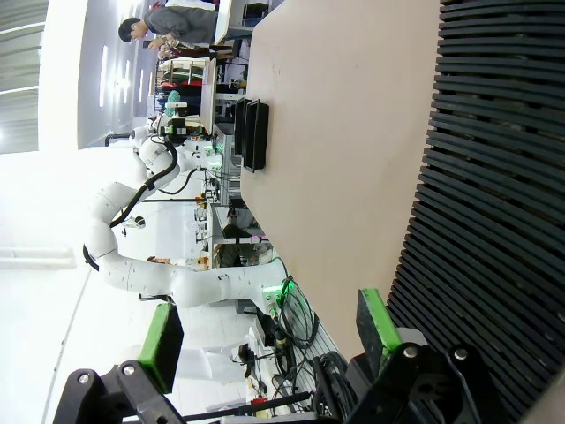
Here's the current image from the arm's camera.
The nearer to the camera, of the surface at (342, 46) and the surface at (410, 205), is the surface at (410, 205).
Looking through the camera, the surface at (62, 13) is about 107.0 inches away.
From where the picture was taken, the surface at (396, 207) is about 12.7 inches away.
The surface at (34, 367) sits 89.6 inches from the camera.
Seen from the camera, the surface at (18, 284) lies at a depth of 126.2 inches.
The real-world distance between the surface at (34, 367) and the surface at (342, 46) is approximately 143.4 inches.
The surface at (469, 215) sits 8.2 inches from the camera.
